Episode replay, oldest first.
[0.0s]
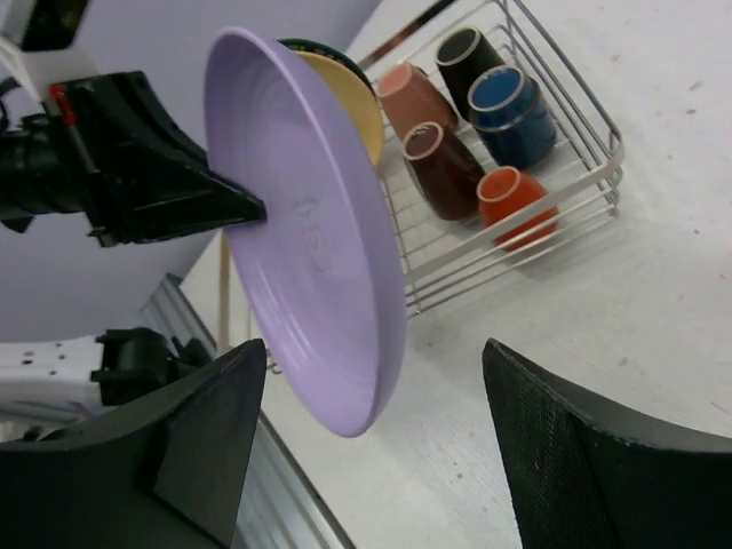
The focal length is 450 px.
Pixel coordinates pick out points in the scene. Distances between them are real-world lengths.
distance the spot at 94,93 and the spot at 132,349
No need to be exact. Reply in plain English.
Looks like 335 millimeters.
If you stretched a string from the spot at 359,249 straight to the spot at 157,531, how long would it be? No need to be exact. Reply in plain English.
It's about 90 millimeters.
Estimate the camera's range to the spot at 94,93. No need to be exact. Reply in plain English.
246 millimeters from the camera.
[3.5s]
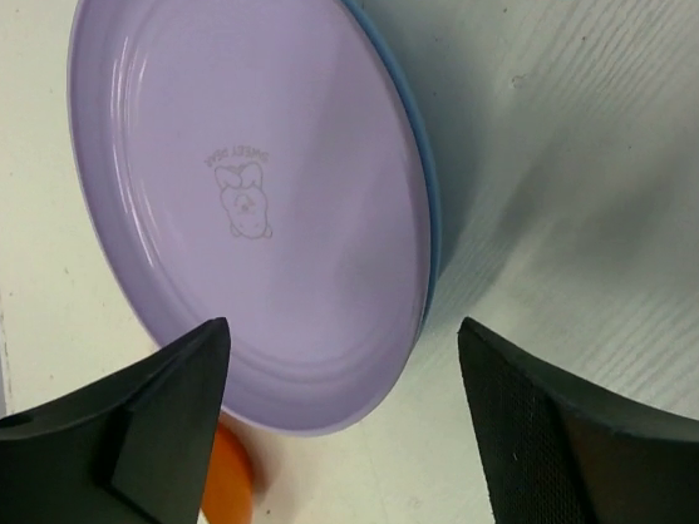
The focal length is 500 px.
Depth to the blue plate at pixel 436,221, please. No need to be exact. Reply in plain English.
Roughly 164 millimeters from the viewpoint.
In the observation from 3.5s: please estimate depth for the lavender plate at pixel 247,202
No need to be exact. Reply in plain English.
Looks like 216 millimeters.
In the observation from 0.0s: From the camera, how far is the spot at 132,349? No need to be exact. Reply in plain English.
502 millimeters, roughly.
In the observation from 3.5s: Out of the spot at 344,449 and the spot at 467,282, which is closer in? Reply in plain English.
Going with the spot at 467,282.
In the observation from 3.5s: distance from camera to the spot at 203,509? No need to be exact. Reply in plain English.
Its depth is about 248 millimeters.
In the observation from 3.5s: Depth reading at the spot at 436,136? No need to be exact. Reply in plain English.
Roughly 165 millimeters from the viewpoint.
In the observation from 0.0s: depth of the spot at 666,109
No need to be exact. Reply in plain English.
About 402 millimeters.
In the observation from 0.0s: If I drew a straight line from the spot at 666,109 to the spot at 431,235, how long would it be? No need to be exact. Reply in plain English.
Approximately 246 millimeters.
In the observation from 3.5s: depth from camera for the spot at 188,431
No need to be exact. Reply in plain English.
Somewhere near 114 millimeters.
